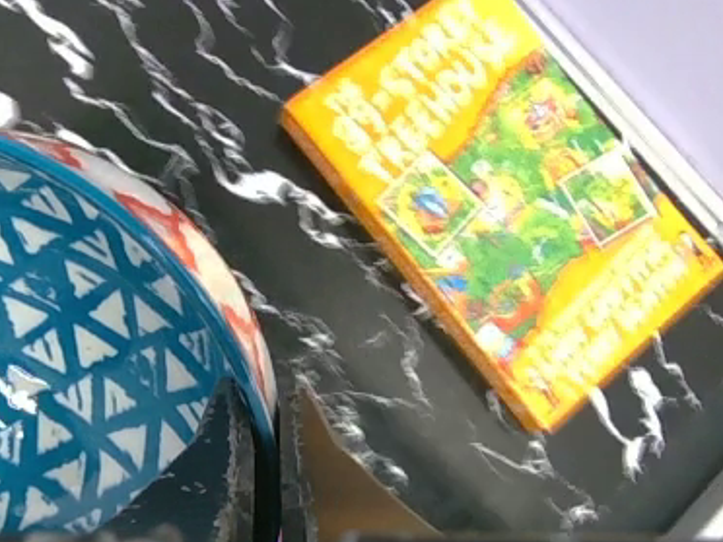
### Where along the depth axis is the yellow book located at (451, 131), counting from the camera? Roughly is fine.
~37 centimeters

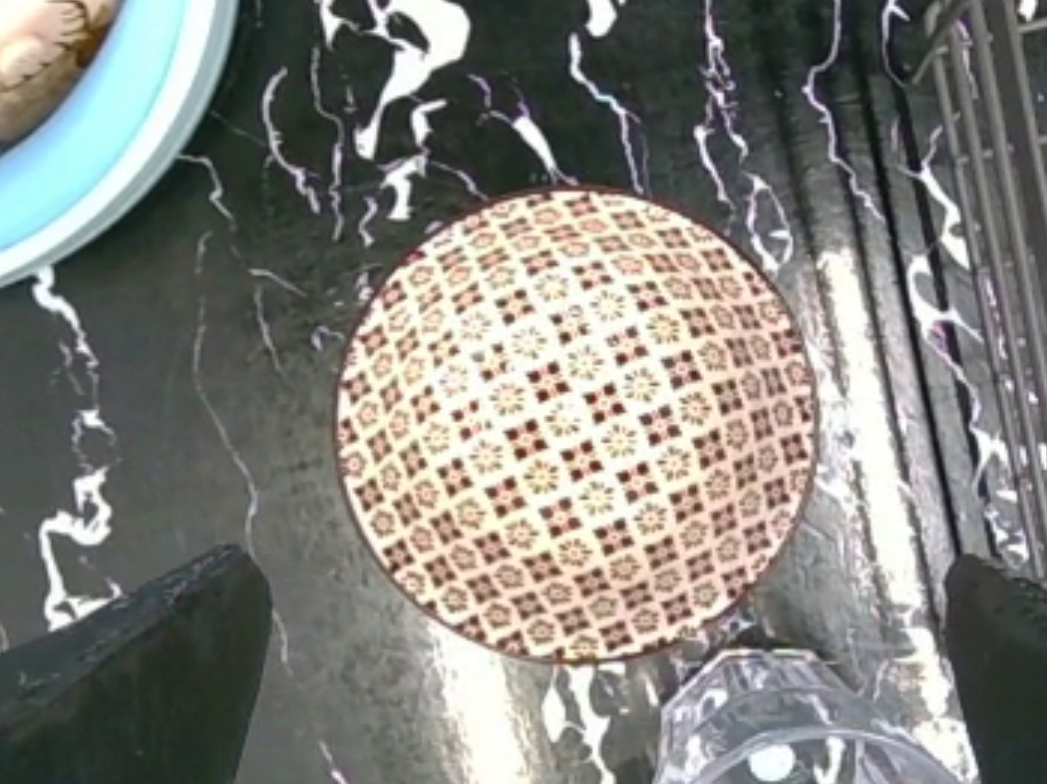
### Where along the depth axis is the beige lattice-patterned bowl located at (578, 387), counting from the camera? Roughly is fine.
~26 centimeters

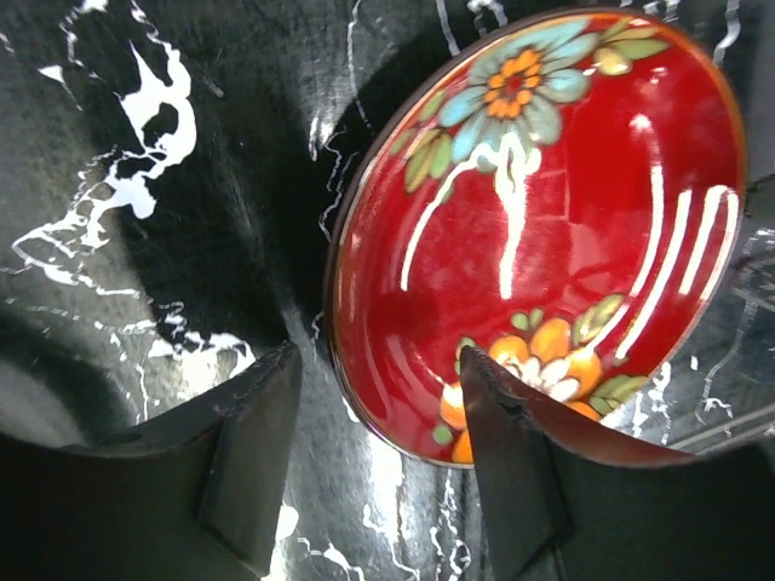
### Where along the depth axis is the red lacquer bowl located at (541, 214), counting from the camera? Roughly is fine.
~16 centimeters

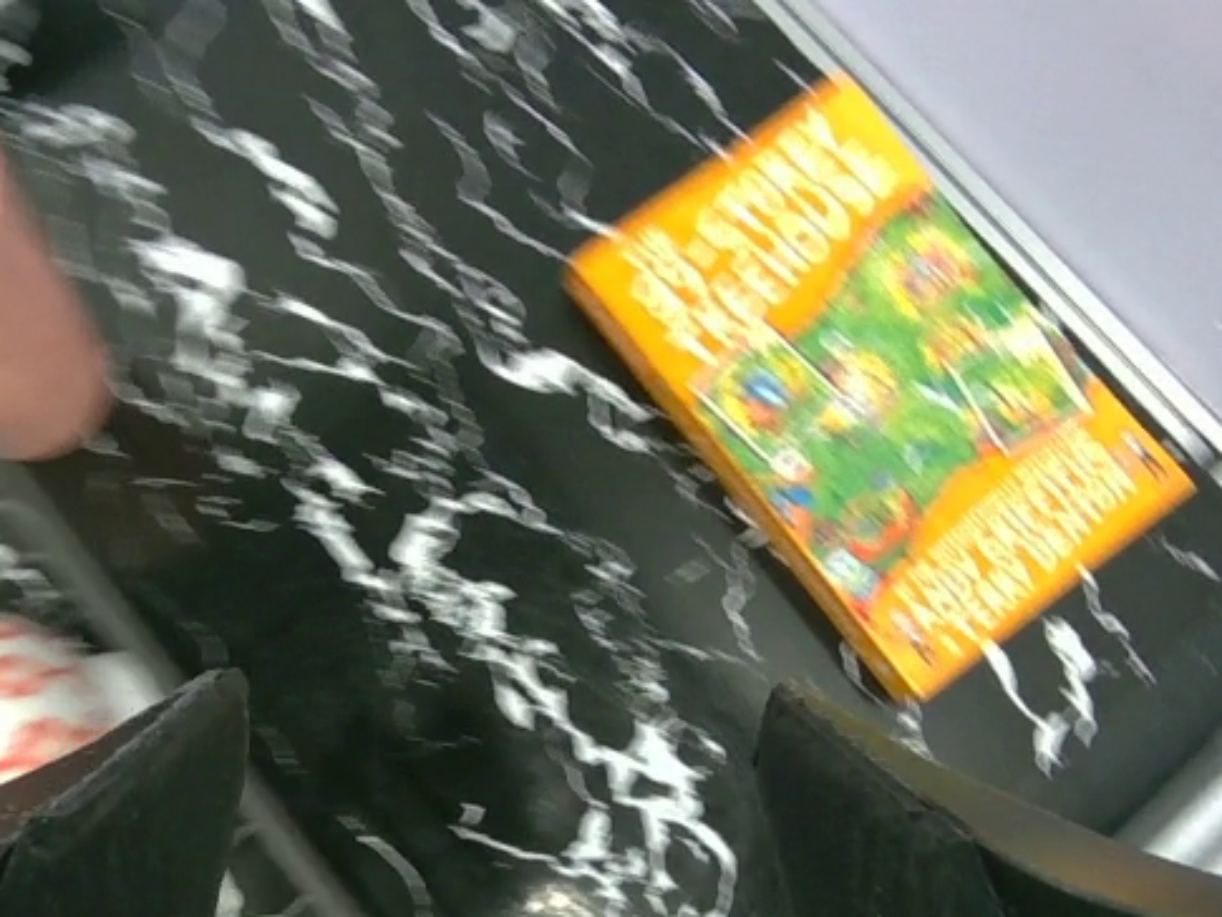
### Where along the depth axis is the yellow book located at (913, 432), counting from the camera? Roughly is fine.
~35 centimeters

